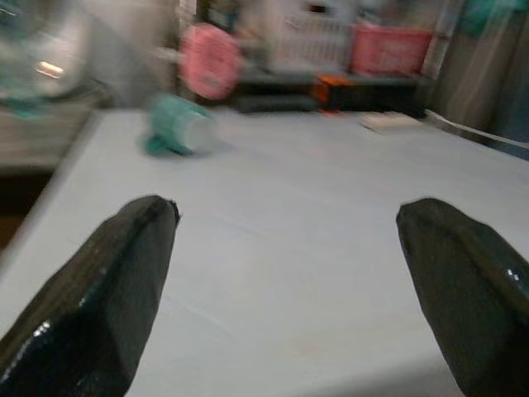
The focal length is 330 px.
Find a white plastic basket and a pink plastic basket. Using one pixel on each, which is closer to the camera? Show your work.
White plastic basket: pixel (307, 33), depth ~ 83.5 cm
Pink plastic basket: pixel (384, 50), depth ~ 92.2 cm
Compare the depths: 83.5 < 92.2
Closer to the camera: white plastic basket
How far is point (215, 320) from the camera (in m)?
0.227
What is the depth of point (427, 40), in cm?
94.4
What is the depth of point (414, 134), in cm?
74.0
